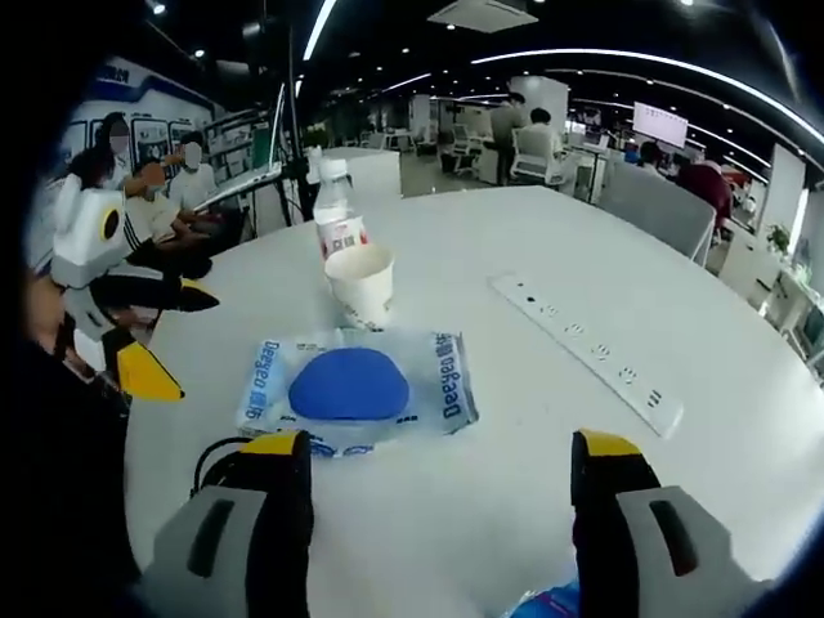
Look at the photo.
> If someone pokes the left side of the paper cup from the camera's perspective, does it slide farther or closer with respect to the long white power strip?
closer
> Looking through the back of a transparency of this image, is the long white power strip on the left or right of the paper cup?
left
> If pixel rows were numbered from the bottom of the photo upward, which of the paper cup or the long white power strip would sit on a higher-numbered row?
the paper cup
